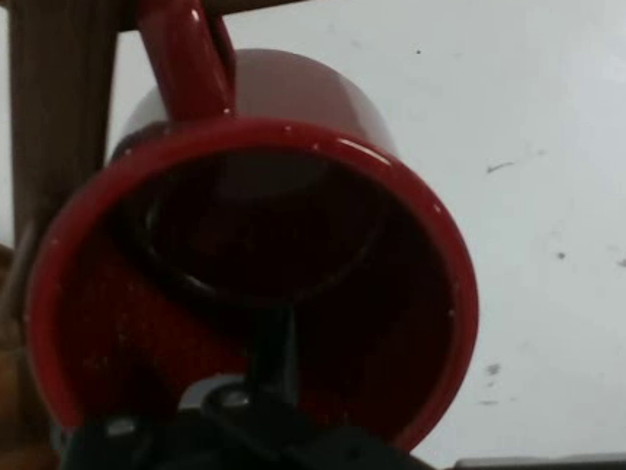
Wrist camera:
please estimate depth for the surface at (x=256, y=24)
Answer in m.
around 0.571 meters

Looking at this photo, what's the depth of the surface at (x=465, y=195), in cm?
around 54.8 centimeters

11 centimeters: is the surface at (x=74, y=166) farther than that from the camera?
yes

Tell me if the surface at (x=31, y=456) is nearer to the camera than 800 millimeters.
yes

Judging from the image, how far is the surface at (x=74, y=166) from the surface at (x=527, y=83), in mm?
around 458 millimeters

